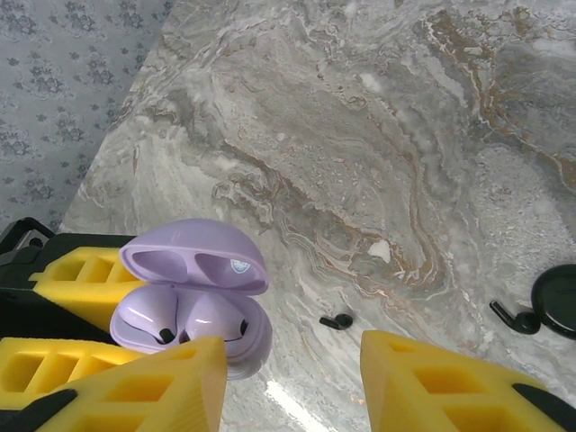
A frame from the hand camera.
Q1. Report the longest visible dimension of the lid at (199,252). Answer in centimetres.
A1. 4.0 centimetres

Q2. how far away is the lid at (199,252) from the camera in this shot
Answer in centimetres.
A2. 9.9 centimetres

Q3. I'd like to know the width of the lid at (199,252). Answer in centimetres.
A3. 2.1 centimetres

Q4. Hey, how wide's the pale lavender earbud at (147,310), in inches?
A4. 0.6 inches

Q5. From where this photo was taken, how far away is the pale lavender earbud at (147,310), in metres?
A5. 0.099 metres

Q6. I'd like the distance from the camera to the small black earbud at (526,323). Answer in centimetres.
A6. 24.1 centimetres

